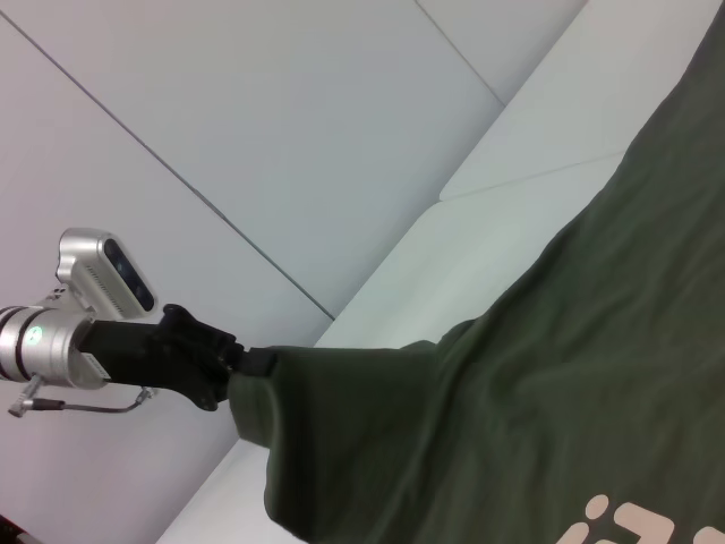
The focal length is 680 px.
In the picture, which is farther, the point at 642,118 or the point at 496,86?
the point at 496,86

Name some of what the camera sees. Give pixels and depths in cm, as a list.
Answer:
- white table (499, 238): 65.3 cm

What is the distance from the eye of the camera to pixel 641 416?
0.345 meters

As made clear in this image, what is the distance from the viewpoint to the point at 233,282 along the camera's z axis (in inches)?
32.81

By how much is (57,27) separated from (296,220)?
336mm

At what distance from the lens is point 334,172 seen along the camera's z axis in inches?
34.76

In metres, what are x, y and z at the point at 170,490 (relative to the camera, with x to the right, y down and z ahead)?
(-0.230, 0.250, 0.803)

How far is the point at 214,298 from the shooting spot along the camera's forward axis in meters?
0.824

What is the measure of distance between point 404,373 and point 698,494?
23.7 centimetres

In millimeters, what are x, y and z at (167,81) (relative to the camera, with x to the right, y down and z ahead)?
(-234, -224, 800)

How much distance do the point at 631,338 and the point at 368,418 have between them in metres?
0.183

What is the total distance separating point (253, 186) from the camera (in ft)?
2.761

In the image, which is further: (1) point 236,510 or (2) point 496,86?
(2) point 496,86

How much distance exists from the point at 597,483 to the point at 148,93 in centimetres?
66.1

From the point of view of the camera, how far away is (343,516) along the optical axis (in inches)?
18.01

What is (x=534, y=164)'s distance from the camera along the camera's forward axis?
720 mm

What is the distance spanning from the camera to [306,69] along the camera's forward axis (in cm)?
86.5

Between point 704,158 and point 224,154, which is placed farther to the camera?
point 224,154
